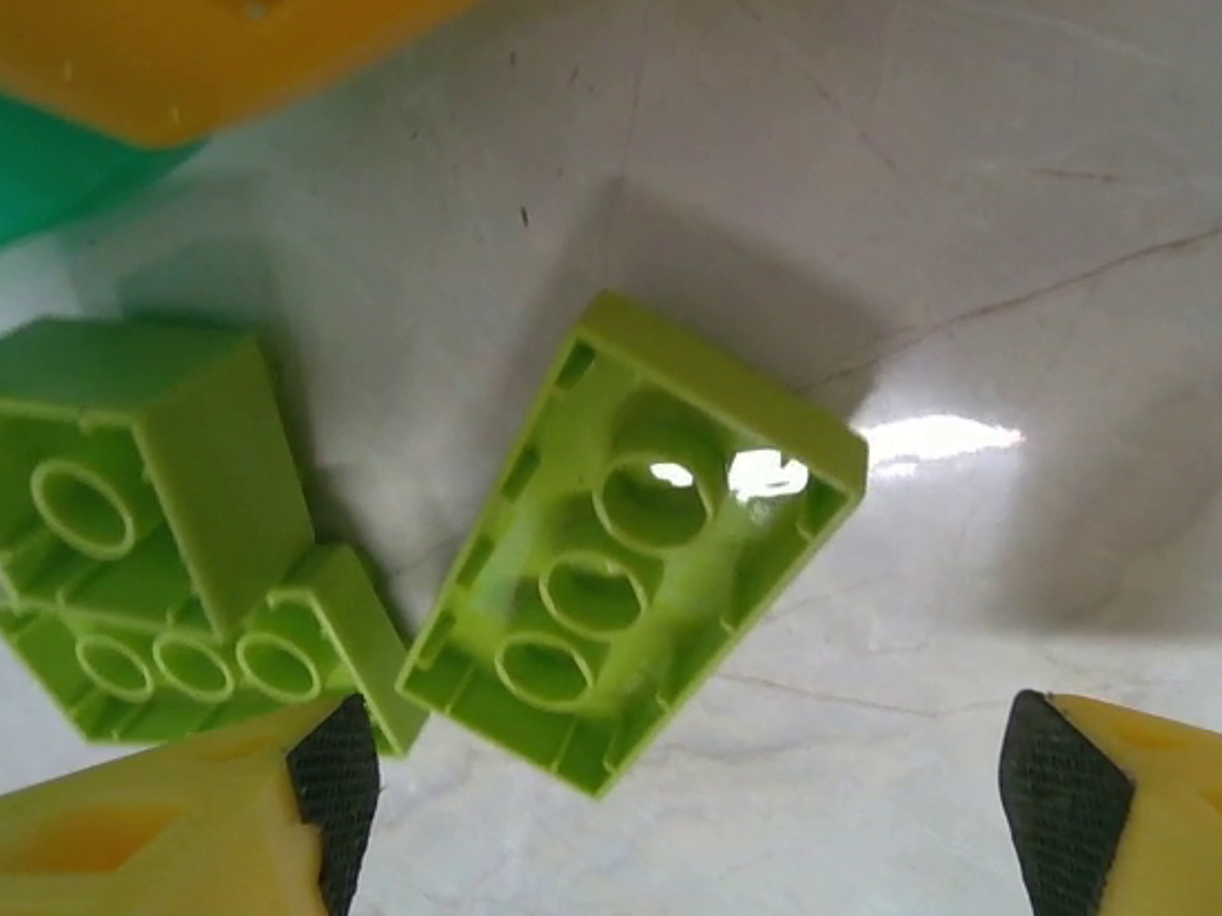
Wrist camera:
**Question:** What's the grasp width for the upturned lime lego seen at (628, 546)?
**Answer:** Around 3.1 cm.

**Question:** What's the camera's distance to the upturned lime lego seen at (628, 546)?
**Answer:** Around 9.3 cm.

